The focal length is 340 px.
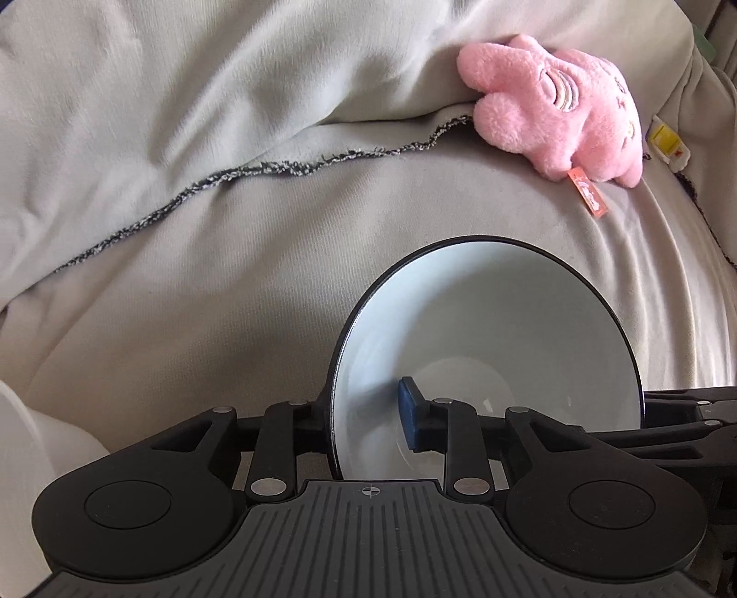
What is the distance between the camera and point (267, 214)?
21.4 centimetres

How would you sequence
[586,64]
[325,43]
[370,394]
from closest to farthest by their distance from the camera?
[370,394], [325,43], [586,64]

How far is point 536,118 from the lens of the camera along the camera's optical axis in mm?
227

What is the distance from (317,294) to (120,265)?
0.451 ft

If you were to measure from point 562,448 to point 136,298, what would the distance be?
22.2 centimetres

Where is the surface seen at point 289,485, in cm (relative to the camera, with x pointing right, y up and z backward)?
(-1.6, -3.7, -6.2)

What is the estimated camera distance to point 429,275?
0.15 m

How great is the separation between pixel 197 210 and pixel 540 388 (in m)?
0.23

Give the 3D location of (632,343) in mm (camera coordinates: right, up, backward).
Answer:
(211, -32, -218)

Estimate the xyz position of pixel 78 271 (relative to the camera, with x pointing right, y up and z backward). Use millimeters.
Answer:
(-210, 24, -182)

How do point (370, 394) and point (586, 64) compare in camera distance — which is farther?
point (586, 64)

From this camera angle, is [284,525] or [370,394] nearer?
[284,525]

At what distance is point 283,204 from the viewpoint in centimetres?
21.9

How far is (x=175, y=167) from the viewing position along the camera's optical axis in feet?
0.66

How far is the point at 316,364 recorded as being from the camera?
181 mm

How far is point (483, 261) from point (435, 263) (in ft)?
0.08

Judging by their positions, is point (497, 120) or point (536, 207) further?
point (536, 207)

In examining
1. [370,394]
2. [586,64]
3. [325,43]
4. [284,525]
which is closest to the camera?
[284,525]

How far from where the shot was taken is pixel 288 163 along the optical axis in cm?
22.7

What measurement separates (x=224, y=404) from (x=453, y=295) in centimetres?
12.8

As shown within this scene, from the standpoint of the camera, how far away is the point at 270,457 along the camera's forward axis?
72 mm

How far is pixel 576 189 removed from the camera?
260 mm

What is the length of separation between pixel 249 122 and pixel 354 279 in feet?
0.44
